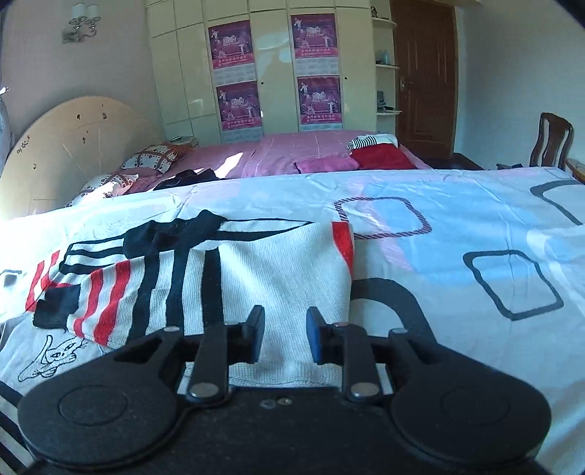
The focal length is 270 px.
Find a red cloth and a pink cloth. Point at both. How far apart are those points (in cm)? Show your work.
Red cloth: pixel (382, 155), depth ≈ 118.2 cm
Pink cloth: pixel (333, 162), depth ≈ 114.3 cm
Offset in the image plane ≈ 25.6 cm
Depth offset = 118.2 - 114.3 = 3.9 cm
Distance = √(offset in the image plane² + depth offset²) = √(25.6² + 3.9²) = 25.9 cm
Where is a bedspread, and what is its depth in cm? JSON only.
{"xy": [474, 261], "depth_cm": 24.7}
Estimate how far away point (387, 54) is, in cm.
218.9
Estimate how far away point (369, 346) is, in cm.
7.9
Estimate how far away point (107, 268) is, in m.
0.265
